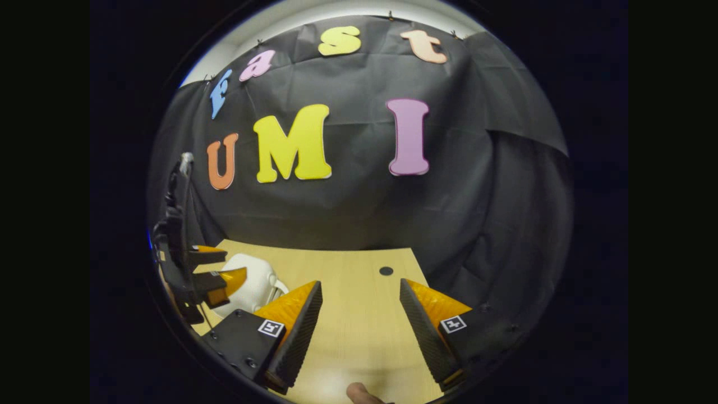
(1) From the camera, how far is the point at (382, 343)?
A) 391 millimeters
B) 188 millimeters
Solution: A)
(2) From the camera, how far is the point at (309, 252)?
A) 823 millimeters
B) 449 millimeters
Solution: A)
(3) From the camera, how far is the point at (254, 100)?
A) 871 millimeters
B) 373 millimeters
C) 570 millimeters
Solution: C)
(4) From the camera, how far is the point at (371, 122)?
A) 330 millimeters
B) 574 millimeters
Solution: B)
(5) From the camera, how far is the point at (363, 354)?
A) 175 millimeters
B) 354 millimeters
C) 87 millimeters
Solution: B)
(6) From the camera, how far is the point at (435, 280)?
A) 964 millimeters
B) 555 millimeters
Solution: A)
